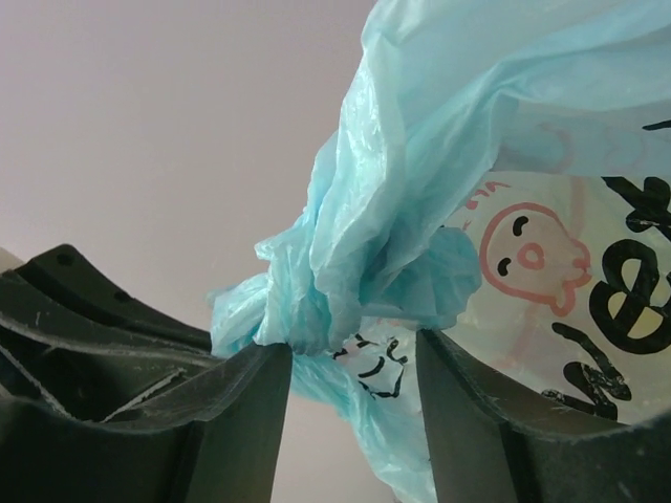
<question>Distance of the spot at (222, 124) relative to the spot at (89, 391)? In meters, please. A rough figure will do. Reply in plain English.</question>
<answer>Roughly 0.42m in a straight line.</answer>
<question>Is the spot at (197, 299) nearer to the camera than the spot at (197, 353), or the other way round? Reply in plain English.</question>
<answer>It's the spot at (197, 353).</answer>
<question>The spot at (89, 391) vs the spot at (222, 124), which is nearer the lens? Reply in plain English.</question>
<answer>The spot at (89, 391), by the look of it.</answer>
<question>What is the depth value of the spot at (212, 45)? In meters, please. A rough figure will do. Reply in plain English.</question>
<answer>Looks like 0.55m.</answer>
